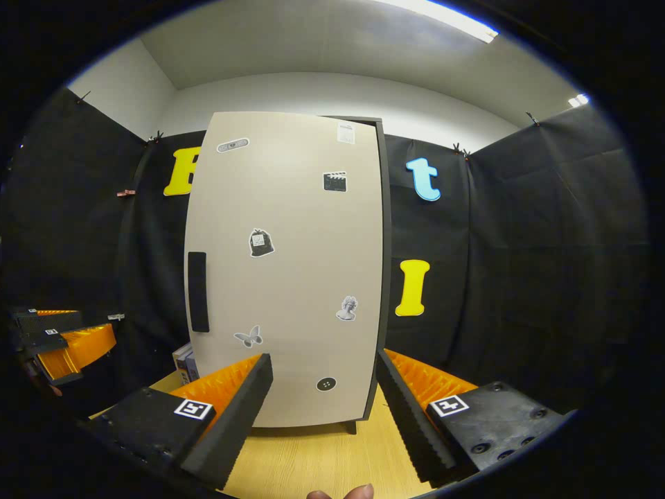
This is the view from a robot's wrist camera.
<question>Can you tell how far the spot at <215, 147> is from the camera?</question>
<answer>~27.9 cm</answer>
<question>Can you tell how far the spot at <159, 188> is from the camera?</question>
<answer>~80.3 cm</answer>
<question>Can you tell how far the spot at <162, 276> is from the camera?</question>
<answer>~77.8 cm</answer>
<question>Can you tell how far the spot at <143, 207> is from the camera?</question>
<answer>~75.4 cm</answer>
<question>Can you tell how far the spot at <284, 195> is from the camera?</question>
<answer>~31.6 cm</answer>
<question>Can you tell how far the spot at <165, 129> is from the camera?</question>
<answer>~82.9 cm</answer>
